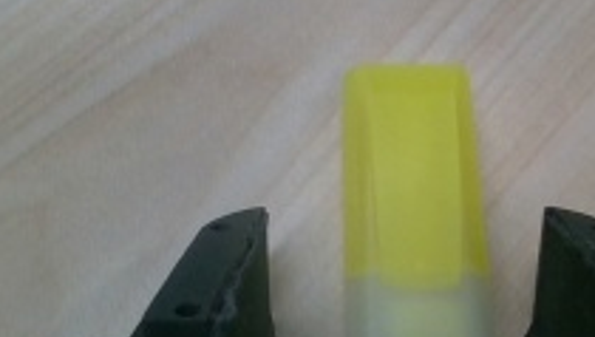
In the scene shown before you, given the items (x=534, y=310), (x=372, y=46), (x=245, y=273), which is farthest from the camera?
(x=372, y=46)

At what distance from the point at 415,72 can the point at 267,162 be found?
0.034m

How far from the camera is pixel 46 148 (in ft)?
0.422

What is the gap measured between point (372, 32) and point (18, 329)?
0.301ft

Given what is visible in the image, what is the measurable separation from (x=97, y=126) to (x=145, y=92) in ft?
0.039

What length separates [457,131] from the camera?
11.3cm

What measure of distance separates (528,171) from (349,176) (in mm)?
37

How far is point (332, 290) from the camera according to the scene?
11.3 centimetres

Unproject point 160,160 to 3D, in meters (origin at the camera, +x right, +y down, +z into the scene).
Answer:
(-0.027, -0.001, 0.126)

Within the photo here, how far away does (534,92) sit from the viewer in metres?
0.127

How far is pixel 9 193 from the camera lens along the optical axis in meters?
0.125

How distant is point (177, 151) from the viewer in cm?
12.7

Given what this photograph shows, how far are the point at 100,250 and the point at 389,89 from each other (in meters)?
0.063

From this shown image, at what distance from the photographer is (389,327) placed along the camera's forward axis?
0.324 ft

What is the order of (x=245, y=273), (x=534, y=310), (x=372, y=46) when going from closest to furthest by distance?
1. (x=245, y=273)
2. (x=534, y=310)
3. (x=372, y=46)

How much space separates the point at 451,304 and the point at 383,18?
0.067 metres

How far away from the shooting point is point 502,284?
11.1 cm

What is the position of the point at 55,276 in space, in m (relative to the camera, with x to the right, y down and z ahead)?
(-0.045, 0.020, 0.118)

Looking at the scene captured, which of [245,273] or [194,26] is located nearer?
[245,273]

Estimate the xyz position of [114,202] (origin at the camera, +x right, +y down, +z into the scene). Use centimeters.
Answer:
(-3.5, 0.7, 12.3)

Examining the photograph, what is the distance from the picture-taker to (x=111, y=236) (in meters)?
0.120

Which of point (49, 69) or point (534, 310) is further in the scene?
point (49, 69)

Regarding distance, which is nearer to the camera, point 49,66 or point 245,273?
point 245,273
